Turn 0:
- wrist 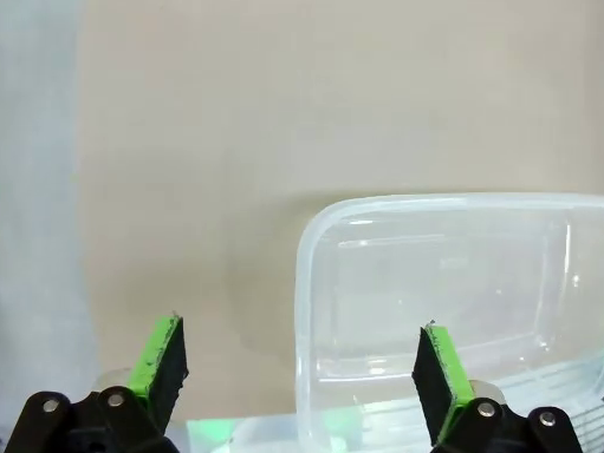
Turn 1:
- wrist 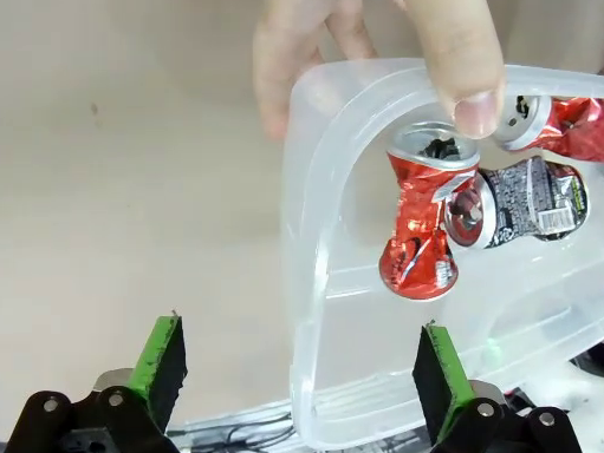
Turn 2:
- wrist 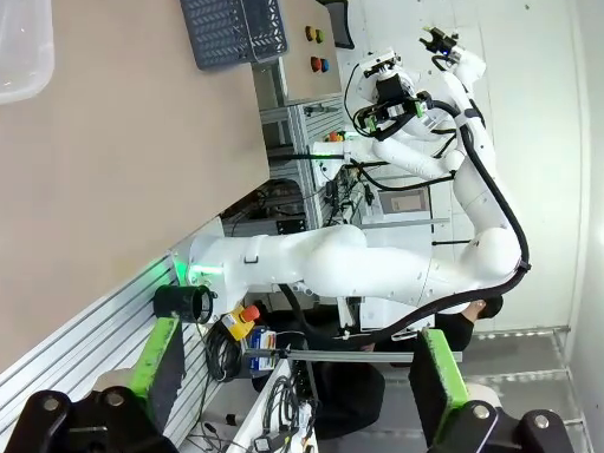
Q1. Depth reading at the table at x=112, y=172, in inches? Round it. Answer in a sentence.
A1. The table at x=112, y=172 sits about 23 in away.

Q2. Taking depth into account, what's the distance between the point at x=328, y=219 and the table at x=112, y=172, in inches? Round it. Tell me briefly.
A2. Around 69 in.

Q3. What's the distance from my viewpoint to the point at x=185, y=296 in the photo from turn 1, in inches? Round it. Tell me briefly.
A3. 16 in, roughly.

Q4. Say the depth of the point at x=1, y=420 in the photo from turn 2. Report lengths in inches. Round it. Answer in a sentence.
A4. I'd estimate 19 in.

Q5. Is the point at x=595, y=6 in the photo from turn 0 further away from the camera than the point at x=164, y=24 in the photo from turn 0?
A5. Yes.

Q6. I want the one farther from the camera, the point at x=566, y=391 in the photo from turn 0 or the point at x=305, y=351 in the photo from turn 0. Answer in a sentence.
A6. The point at x=566, y=391 in the photo from turn 0 is deeper.

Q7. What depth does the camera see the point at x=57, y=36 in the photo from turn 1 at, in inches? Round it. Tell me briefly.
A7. Somewhere near 10 in.

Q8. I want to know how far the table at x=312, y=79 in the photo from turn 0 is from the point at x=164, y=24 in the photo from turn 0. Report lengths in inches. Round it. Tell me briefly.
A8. Around 5 in.

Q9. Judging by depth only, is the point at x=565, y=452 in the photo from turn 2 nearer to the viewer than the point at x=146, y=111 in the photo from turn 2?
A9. Yes.

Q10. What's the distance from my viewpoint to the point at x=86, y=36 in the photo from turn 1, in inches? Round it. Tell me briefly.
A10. About 10 in.

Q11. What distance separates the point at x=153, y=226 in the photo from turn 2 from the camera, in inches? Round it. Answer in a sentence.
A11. It's 26 in away.

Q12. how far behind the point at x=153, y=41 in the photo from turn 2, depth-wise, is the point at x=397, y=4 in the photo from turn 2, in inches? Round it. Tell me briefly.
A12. 104 in behind.

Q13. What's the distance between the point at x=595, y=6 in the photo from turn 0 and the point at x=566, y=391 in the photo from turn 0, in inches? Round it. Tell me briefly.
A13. Just about 19 in.

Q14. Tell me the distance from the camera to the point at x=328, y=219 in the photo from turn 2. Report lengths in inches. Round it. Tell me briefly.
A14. 90 in.

